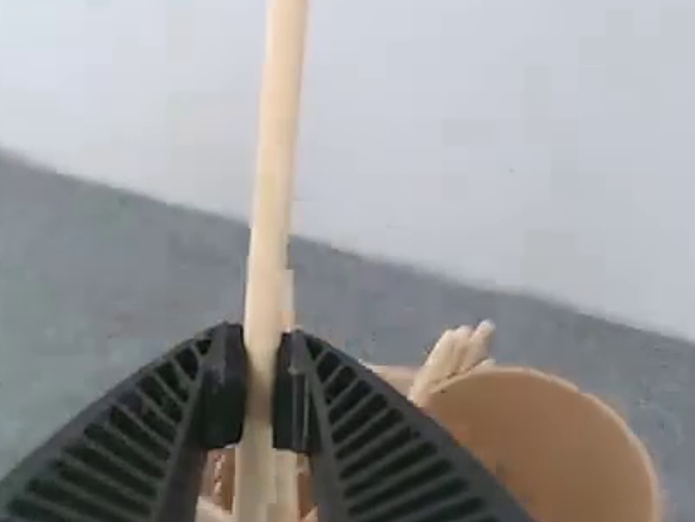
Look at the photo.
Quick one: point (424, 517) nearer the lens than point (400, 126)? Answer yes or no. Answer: Yes
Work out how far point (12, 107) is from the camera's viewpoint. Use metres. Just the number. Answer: 0.573
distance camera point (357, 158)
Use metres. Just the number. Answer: 0.539
